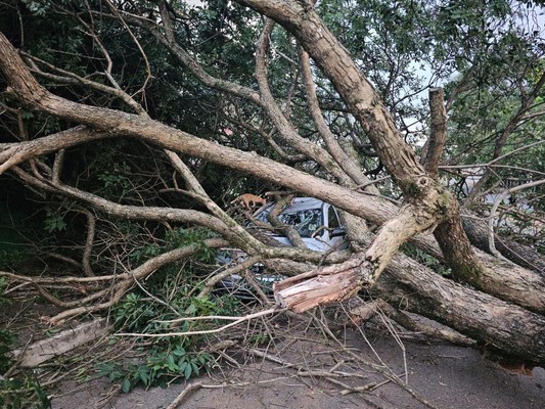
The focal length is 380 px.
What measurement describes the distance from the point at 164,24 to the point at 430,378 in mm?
5667

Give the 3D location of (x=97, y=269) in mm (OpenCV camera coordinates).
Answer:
(-2577, 956, 5566)

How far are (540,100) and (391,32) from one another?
9.82 ft

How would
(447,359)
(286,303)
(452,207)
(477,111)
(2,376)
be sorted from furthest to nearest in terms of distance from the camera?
1. (477,111)
2. (447,359)
3. (2,376)
4. (452,207)
5. (286,303)

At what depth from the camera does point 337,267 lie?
1846 millimetres

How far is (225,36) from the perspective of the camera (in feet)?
22.1

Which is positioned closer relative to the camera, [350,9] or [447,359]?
[447,359]

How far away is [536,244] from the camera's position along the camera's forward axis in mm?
5517

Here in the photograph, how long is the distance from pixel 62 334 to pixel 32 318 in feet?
2.75

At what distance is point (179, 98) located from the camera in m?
6.95

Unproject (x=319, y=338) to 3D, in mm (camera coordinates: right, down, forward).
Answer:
(508, 1459, 4189)

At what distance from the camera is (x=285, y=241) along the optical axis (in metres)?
5.82

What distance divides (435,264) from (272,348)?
9.78 feet

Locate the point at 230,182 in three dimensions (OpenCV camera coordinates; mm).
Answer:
(-803, -419, 7300)

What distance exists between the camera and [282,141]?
797 centimetres

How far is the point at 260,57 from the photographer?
5.61 m

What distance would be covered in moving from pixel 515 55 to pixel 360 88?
4129mm

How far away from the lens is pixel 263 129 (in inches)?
275

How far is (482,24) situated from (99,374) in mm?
5772

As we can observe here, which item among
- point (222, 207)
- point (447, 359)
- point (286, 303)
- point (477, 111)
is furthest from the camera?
point (222, 207)

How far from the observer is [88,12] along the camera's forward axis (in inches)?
193

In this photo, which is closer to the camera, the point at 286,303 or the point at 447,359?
the point at 286,303

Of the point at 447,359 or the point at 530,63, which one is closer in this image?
the point at 447,359
